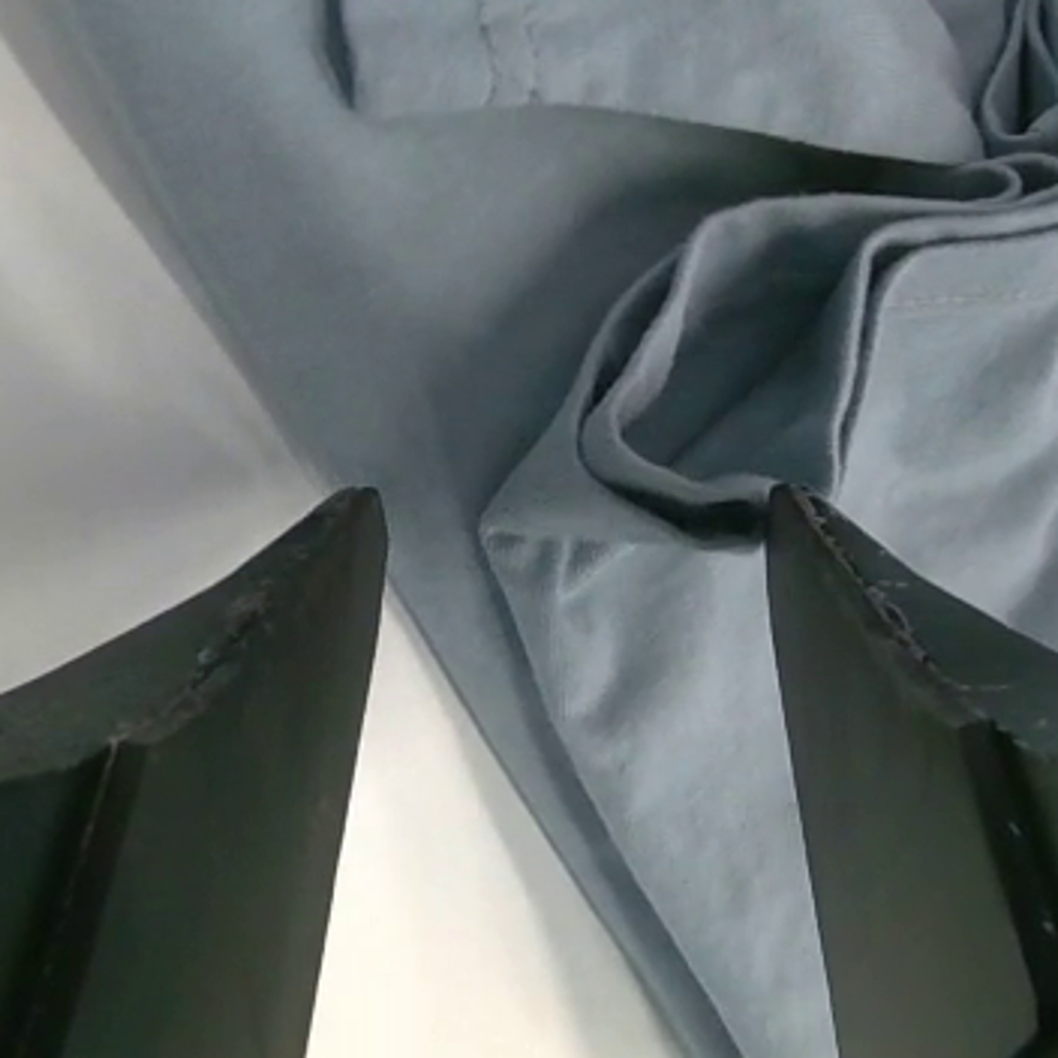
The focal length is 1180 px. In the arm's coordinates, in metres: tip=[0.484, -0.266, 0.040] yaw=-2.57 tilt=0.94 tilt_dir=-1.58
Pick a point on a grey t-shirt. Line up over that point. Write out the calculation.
Grey t-shirt: pixel (683, 76)
Where the gripper would land: (550, 492)
Gap right in the picture ≈ 0.020 m
Gap up in the picture ≈ 0.054 m
Picture right, in the arm's axes = (cos(yaw), sin(yaw)) = (cos(-2.57), sin(-2.57)) = (-0.841, -0.541)
Picture up, in the arm's axes = (-sin(yaw), cos(yaw)) = (0.541, -0.841)
Move = gap right × picture right + gap up × picture up = 0.020 × (-0.841, -0.541) + 0.054 × (0.541, -0.841) = (0.012, -0.056) m
New position = tip + move = (0.484, -0.266) + (0.012, -0.056) = (0.496, -0.322) m
Length of the move = √(0.012² + (-0.056)²) = 0.057 m
Lined up already (within 0.02 m)? 0.057 ≥ 0.02, so no
